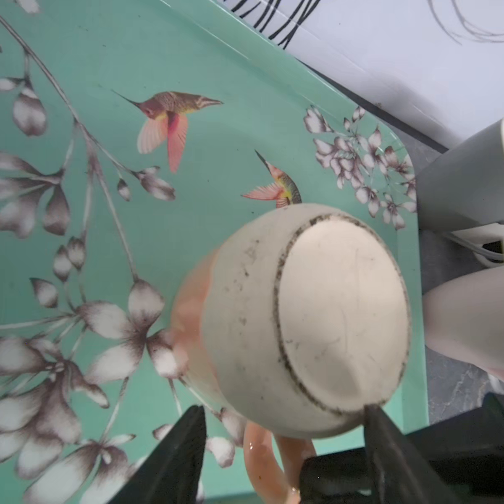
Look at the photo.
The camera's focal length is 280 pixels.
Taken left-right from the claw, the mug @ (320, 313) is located 1.2 centimeters right.
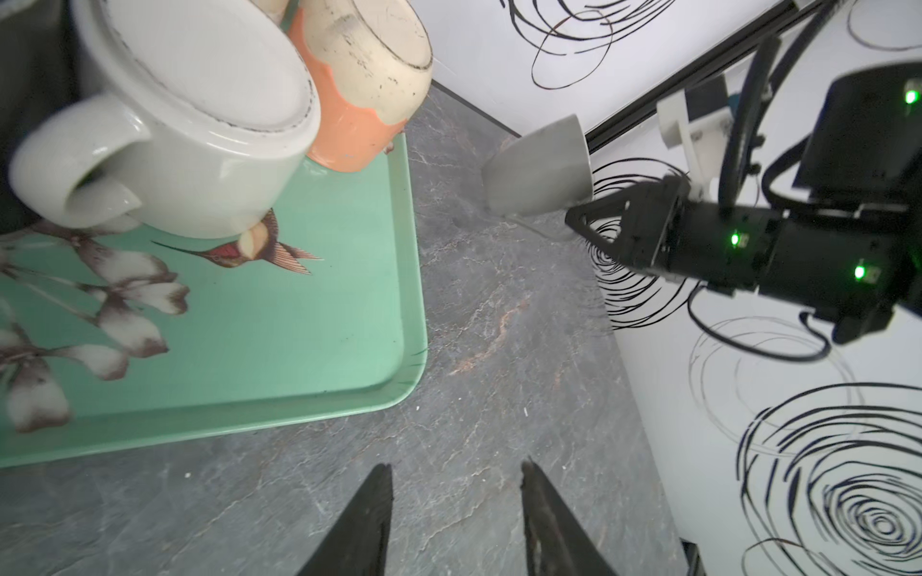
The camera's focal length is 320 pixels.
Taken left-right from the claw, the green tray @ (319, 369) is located 8.6 centimeters left.
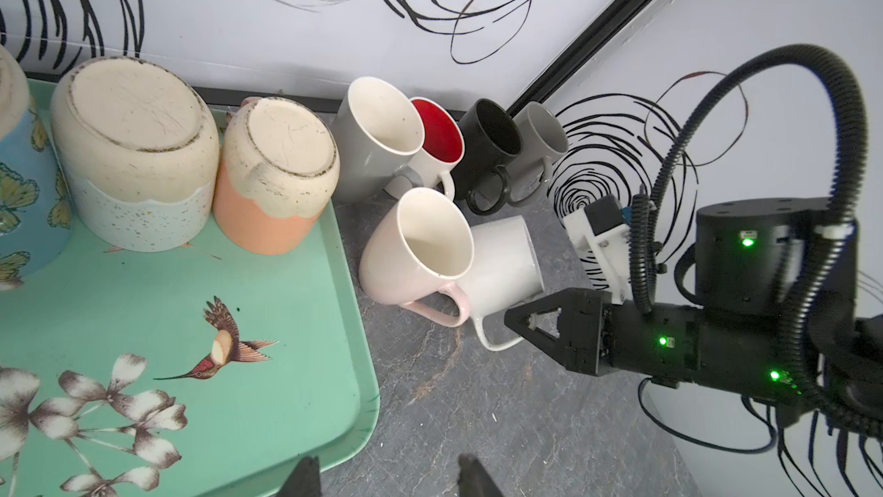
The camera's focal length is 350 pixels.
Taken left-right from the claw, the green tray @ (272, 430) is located 8.9 centimeters left.
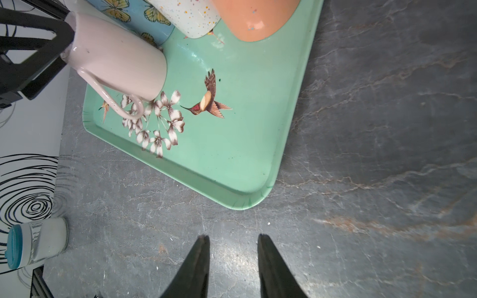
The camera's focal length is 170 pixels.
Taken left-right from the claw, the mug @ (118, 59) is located 14.7 centimeters left.
